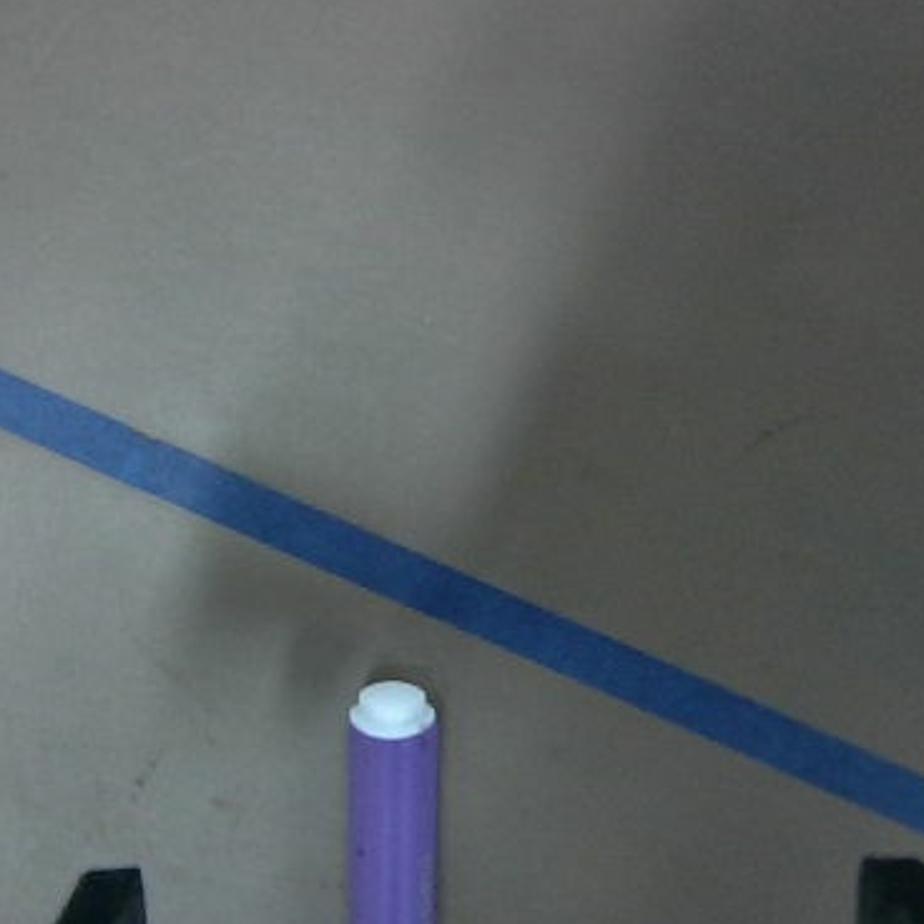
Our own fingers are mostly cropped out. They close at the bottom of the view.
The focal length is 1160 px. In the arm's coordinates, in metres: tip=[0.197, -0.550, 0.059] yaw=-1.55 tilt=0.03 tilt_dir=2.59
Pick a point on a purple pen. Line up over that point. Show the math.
Purple pen: at (397, 895)
Going straight down, the gripper lands at: (477, 745)
Error right in the image ≈ -0.015 m
Error up in the image ≈ -0.024 m
Image right, in the arm's axes = (cos(yaw), sin(yaw)) = (cos(-1.55), sin(-1.55)) = (0.021, -1.000)
Image up, in the arm's axes = (-sin(yaw), cos(yaw)) = (1.000, 0.021)
Move = error right × image right + error up × image up = -0.015 × (0.021, -1.000) + (-0.024) × (1.000, 0.021) = (-0.024, 0.014) m
Target = tip + move = (0.197, -0.550) + (-0.024, 0.014) = (0.173, -0.536) m
Distance to move = √((-0.024)² + 0.014²) = 0.028 m
Already lined up (within 0.02 m)? 0.028 ≥ 0.02, so no
